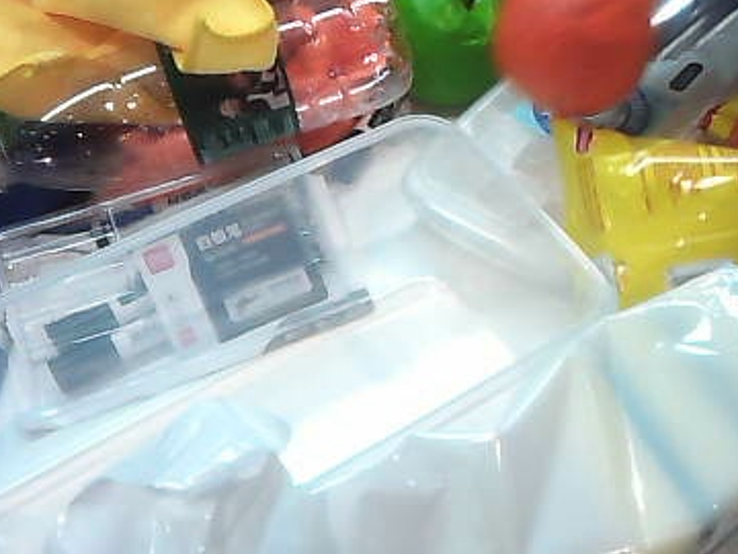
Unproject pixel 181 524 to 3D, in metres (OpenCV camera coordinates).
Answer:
(-0.053, 0.070, 0.267)

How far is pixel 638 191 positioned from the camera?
40.2 cm

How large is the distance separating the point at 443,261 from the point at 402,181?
0.164ft

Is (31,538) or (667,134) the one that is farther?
(667,134)

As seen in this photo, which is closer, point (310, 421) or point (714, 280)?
point (714, 280)

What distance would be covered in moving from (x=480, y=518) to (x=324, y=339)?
0.651 feet

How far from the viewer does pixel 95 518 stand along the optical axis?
0.271 m

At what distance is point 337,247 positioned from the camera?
1.605 ft

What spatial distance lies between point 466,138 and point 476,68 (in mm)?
133

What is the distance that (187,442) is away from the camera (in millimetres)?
267

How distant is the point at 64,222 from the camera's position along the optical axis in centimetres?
47.1

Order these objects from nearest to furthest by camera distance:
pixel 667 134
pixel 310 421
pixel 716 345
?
pixel 716 345
pixel 310 421
pixel 667 134

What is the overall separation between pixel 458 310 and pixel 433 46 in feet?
0.492

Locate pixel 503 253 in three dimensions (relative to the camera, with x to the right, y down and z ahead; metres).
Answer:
(0.064, -0.011, 0.440)

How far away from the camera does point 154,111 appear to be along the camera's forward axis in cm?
49.8

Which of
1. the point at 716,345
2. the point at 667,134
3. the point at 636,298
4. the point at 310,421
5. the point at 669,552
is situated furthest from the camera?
the point at 667,134

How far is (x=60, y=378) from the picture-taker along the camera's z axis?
0.453 meters

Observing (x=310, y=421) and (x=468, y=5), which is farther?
(x=468, y=5)

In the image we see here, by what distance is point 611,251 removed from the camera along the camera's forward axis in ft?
1.338

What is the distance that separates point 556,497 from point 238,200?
0.597ft

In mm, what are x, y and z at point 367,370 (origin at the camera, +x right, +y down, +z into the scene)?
(0, 46, 453)

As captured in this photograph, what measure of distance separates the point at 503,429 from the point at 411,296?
7.71 inches

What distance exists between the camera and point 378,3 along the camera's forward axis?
1.676 feet
